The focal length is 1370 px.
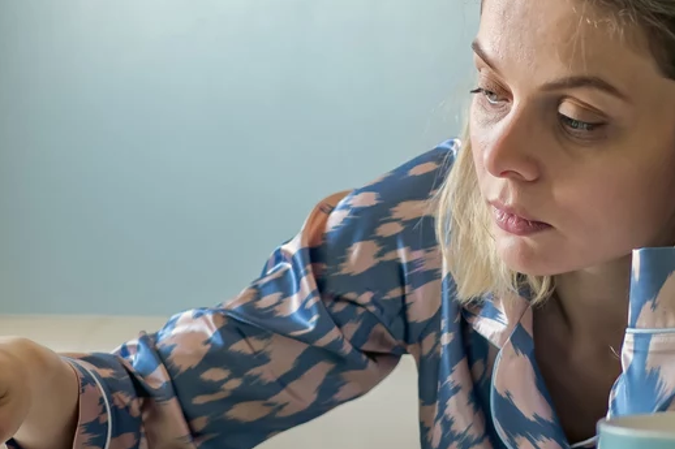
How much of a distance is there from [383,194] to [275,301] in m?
0.14

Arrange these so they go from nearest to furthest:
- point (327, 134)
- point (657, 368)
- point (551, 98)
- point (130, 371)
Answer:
1. point (657, 368)
2. point (551, 98)
3. point (130, 371)
4. point (327, 134)

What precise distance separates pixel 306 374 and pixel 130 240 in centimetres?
117

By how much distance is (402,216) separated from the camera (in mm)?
1302

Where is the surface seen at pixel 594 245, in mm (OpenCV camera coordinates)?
(199, 16, 1051)

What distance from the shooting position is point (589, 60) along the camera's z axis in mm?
1019

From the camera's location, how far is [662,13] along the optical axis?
1042 mm

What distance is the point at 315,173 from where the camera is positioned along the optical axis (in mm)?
2180

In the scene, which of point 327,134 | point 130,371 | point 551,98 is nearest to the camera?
point 551,98

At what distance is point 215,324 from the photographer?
124cm

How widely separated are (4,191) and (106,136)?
0.26 m

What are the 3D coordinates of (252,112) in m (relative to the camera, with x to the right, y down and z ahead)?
(-0.14, -0.18, 2.25)

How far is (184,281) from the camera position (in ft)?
7.62

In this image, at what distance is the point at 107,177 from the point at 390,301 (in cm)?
123

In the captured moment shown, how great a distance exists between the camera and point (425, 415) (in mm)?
1297

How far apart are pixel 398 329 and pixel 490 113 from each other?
0.99ft

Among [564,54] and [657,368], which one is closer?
[657,368]

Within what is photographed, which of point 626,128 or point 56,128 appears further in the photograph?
point 56,128

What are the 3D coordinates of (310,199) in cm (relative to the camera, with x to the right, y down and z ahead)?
(-4, -4, 219)

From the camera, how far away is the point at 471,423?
1.25 meters

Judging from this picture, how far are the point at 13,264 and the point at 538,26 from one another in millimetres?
1699

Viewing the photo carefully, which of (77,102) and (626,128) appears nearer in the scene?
(626,128)

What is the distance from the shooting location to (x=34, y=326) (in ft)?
7.36
